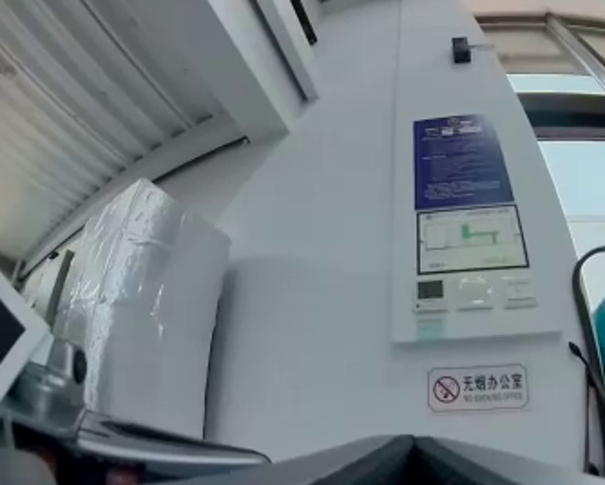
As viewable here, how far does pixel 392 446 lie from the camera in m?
0.079

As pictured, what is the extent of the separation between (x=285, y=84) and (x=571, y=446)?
1.804 meters

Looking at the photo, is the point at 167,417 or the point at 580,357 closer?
the point at 580,357

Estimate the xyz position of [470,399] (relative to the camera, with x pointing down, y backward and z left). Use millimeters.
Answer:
(356, -470, -361)

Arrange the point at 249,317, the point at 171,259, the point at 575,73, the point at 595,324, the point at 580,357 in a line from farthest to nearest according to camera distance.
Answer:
the point at 575,73
the point at 249,317
the point at 171,259
the point at 595,324
the point at 580,357

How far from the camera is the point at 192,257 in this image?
860 millimetres

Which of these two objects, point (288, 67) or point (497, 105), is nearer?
point (497, 105)

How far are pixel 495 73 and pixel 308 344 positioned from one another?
1.391m

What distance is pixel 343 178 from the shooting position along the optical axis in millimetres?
1031

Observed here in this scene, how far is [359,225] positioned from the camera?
876 mm

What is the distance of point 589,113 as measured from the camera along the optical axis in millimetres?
907

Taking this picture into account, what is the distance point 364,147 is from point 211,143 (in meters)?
0.986

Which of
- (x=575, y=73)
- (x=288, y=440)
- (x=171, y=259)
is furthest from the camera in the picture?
(x=575, y=73)

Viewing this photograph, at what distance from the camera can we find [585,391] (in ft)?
1.005

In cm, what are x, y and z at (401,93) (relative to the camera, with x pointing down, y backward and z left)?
(-70.1, -116.8, -39.5)

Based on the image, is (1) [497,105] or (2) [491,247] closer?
(2) [491,247]

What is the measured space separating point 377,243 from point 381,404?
460mm

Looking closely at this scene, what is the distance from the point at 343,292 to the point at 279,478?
734 millimetres

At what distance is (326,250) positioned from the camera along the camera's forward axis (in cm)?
89.1

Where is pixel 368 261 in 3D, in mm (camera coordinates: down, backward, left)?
(53, -790, -189)

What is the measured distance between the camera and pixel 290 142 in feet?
4.435

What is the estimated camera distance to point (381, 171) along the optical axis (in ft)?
3.132

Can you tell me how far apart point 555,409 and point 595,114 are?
5.202 ft
